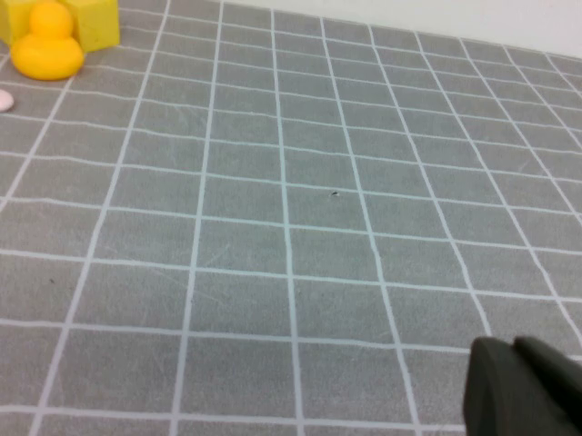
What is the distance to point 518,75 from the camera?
59.0 cm

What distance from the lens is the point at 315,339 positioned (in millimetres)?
291

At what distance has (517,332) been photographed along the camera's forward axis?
325mm

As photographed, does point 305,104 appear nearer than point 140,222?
No

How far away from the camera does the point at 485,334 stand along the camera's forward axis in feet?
1.05

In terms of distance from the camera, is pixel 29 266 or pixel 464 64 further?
pixel 464 64

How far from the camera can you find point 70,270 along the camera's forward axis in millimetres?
291

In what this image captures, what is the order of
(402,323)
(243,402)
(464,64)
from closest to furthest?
(243,402) < (402,323) < (464,64)

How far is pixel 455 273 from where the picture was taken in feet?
1.15

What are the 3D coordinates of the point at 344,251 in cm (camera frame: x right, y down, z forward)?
(3.4, 1.3, 34.4)

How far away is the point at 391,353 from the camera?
295mm

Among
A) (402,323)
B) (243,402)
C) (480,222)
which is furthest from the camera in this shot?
(480,222)

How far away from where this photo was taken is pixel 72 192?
33.3cm

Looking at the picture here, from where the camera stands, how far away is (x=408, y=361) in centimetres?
29.4

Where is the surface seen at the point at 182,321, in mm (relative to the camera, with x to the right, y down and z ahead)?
(-55, 47, 282)

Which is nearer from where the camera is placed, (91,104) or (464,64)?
(91,104)

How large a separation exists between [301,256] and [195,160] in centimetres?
10.6

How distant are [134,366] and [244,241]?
0.337ft

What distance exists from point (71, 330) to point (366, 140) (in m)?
0.27

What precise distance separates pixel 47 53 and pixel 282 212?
0.21 metres

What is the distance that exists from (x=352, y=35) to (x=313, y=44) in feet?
0.18

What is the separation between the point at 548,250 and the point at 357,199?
13.8 cm

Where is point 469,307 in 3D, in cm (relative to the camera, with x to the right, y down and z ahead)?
(10.8, 4.7, 33.2)
